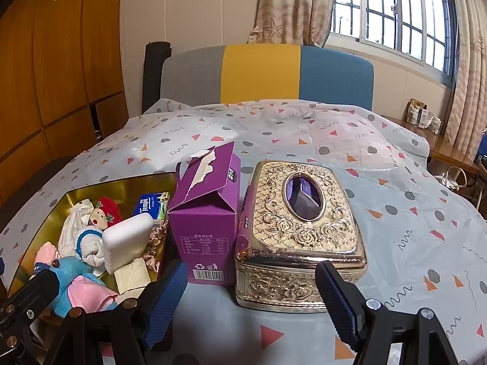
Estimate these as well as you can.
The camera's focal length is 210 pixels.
Prompt: How far from the camera would you say the purple pack is?
Response: 17.4 cm.

Prompt: need width of the purple pack
Response: 6.0 cm.

